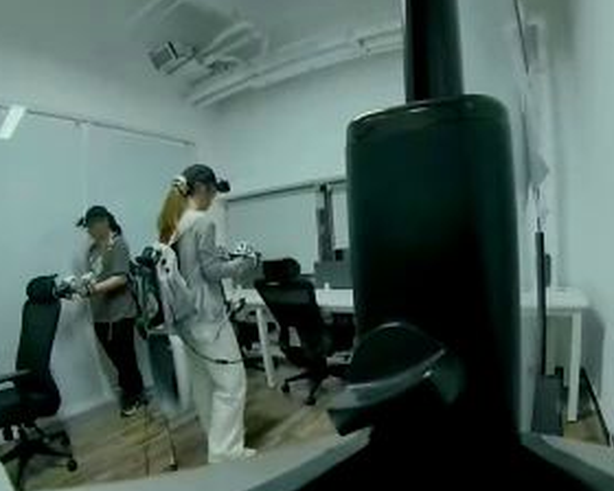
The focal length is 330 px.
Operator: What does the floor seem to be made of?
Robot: It seems to be made of wood or wood-look planks.
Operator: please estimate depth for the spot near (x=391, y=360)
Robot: Estimated at 0.08 metres.
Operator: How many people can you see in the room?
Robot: Two people
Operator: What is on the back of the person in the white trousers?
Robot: A light grey backpack is on their back.
